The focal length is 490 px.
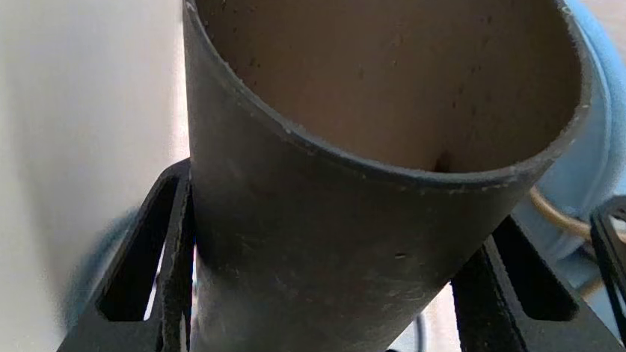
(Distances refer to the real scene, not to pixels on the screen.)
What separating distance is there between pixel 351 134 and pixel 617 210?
401mm

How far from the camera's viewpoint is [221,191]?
8.8cm

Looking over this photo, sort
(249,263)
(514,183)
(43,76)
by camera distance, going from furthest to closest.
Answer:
1. (43,76)
2. (249,263)
3. (514,183)

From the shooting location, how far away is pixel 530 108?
100mm

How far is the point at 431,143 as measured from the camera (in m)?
0.129

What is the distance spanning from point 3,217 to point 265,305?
0.266ft

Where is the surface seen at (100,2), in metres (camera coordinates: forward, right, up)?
(0.134, -0.060, 0.049)

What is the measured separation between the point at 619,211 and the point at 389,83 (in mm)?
404

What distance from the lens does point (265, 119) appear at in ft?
0.223

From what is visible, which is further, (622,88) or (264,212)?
(622,88)

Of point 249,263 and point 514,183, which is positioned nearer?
point 514,183

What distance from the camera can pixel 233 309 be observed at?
4.58 inches

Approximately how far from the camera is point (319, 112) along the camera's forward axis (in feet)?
0.468

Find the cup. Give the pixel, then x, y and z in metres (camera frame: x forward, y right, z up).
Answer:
(330, 270), at (0.089, 0.003, -0.017)

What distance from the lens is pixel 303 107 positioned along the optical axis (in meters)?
0.141

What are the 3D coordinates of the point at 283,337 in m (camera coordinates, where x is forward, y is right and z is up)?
(0.116, -0.007, -0.039)

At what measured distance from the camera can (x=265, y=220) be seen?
8.4cm

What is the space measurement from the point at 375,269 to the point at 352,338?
3.3cm
